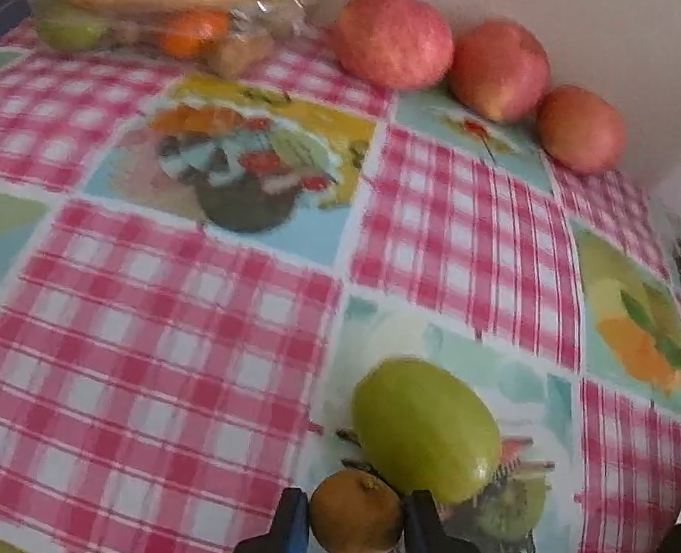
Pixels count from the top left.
**What distance separates the small brown fruit located at column 356, row 517 from the camera, in metres? Number only.**
0.106

**From the camera's point of view, which is nearer: the green mango located at column 422, row 430 or the spot at column 412, row 249?**
green mango located at column 422, row 430

**i need the depth for the spot at column 486, row 292
Measure in metres. Number only.**
0.202

**Please report the distance between the lens and the spot at column 560, row 112. Measure in metres. Number only.**
0.291

**depth of the spot at column 432, row 49
Measure in metres. Number only.**
0.260

**Tell me the distance from the viewpoint to the spot at column 393, row 310. Measure in metres. Number only.**
0.181

